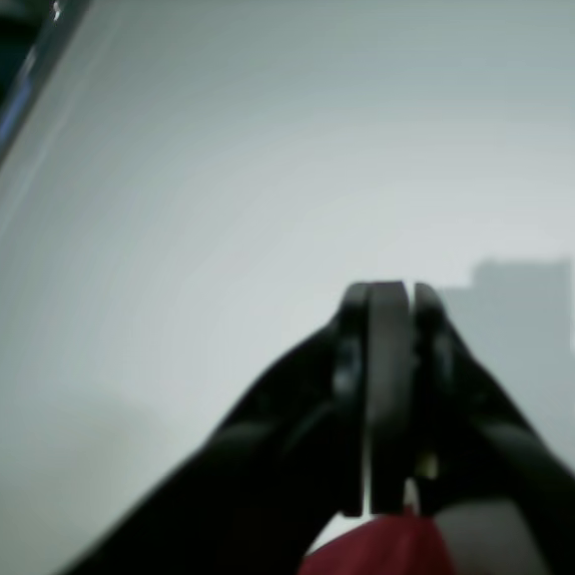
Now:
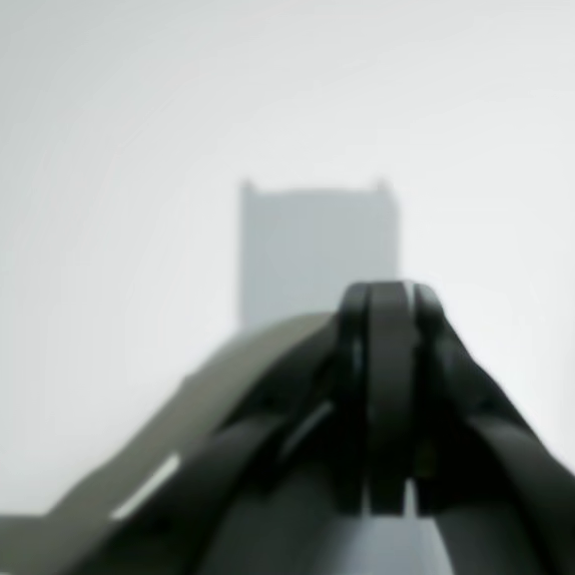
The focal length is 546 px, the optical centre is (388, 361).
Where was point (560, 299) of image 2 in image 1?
out of view
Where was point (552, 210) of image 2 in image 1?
out of view
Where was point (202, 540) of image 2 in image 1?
on the gripper
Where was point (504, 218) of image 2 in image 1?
out of view
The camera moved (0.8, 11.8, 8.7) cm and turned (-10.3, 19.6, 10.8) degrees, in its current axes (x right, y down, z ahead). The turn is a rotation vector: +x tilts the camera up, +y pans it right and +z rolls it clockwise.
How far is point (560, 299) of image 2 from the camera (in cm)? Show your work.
Match in image 1: out of view, so can't triangulate
Depth by eye: about 11.5 cm
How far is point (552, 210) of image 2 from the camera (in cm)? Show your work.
Match in image 1: out of view, so can't triangulate
Depth by eye: about 11.7 cm
